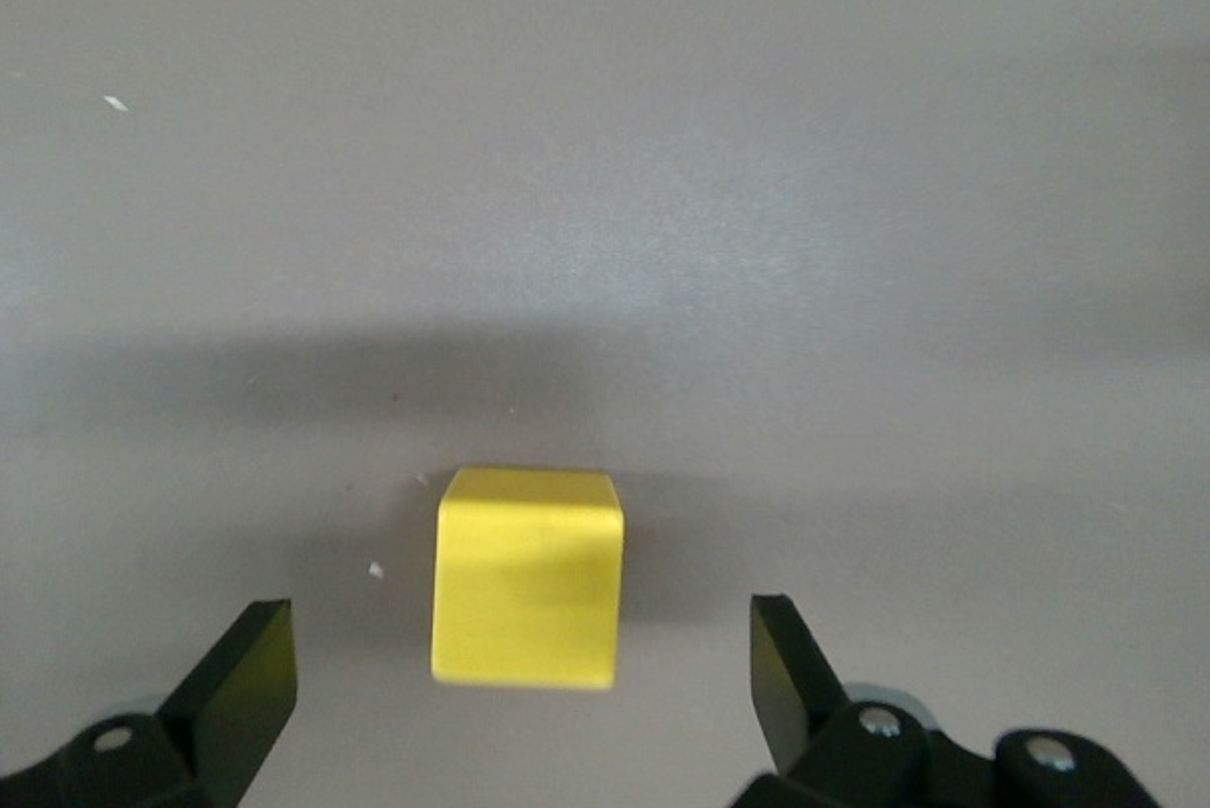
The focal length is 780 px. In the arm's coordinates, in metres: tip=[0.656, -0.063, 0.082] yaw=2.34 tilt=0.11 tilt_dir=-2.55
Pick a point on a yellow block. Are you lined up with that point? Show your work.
Yellow block: at (531, 538)
Going straight down, the gripper lands at: (529, 551)
Gap right in the image ~ 0.001 m
Gap up in the image ~ 0.004 m
Image right, in the arm's axes = (cos(yaw), sin(yaw)) = (cos(2.34), sin(2.34)) = (-0.696, 0.718)
Image up, in the arm's axes = (-sin(yaw), cos(yaw)) = (-0.718, -0.696)
Move = gap right * image right + gap up * image up = 0.001 * (-0.696, 0.718) + 0.004 * (-0.718, -0.696) = (-0.004, -0.002) m
New position = tip + move = (0.656, -0.063) + (-0.004, -0.002) = (0.652, -0.065) m
Distance to move = sqrt((-0.004)**2 + (-0.002)**2) = 0.004 m
Lined up (within 0.02 m)? 0.004 < 0.02, so yes
